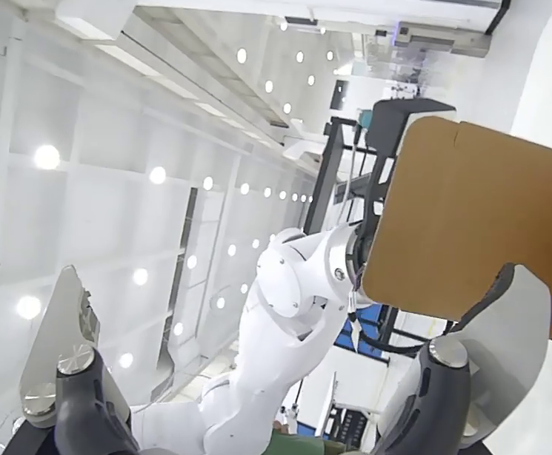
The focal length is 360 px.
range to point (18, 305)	3.34 m.
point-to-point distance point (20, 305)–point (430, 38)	4.56 m.
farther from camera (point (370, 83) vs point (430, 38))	Point (370, 83).
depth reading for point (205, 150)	5.16 m.
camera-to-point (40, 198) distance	3.37 m.
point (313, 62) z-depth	5.55 m.
